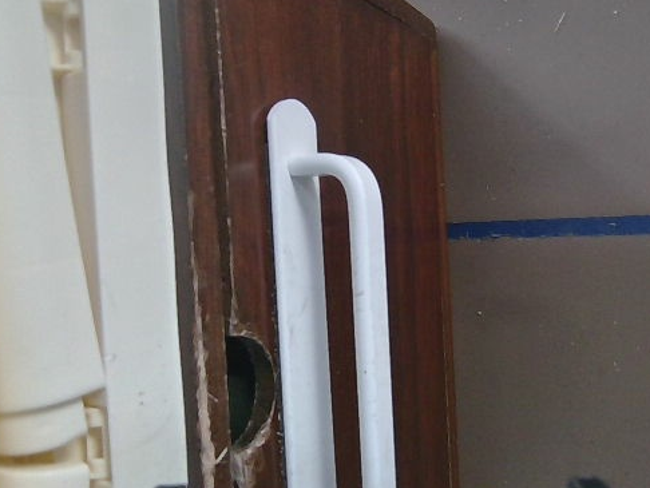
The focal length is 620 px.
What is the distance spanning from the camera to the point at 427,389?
336 mm

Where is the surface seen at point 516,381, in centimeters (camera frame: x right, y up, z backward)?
(10.8, -7.8, -34.7)

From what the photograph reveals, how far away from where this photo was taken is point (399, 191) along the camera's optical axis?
0.314m

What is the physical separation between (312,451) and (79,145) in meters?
0.135

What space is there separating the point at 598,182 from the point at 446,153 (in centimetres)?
8.6

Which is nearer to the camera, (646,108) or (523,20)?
(646,108)

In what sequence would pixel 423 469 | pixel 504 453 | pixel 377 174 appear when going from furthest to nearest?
pixel 504 453, pixel 423 469, pixel 377 174

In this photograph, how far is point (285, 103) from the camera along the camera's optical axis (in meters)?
0.226

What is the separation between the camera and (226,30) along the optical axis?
0.207 metres

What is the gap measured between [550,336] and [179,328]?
22.2cm

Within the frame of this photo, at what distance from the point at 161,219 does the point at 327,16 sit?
0.404 ft

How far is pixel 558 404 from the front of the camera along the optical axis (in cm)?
33.5

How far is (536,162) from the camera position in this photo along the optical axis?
1.113 ft

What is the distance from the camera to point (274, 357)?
0.724 ft

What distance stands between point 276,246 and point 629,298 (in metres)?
0.198

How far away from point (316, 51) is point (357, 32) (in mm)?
40

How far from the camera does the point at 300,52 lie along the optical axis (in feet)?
0.797

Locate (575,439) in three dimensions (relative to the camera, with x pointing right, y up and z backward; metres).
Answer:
(0.135, -0.105, -0.330)

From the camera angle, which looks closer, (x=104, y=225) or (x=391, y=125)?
(x=104, y=225)

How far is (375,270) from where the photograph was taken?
0.214m

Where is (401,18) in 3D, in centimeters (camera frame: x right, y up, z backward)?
(4.0, 11.7, -32.6)

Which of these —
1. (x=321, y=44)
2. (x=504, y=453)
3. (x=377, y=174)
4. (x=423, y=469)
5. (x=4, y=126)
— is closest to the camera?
(x=4, y=126)

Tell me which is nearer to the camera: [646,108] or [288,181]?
[288,181]
